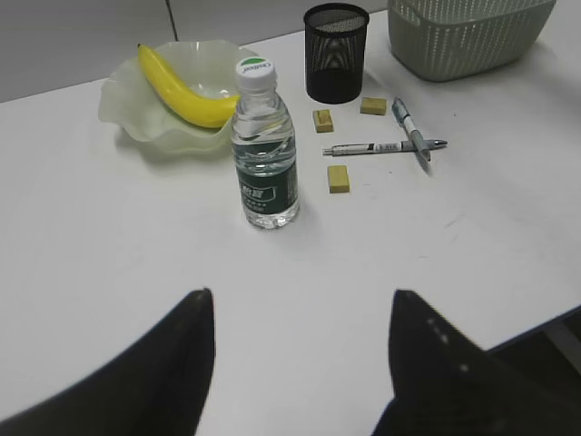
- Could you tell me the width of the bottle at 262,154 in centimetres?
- That'd be about 5.5 cm.
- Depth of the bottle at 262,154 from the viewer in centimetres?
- Approximately 37.9 cm.
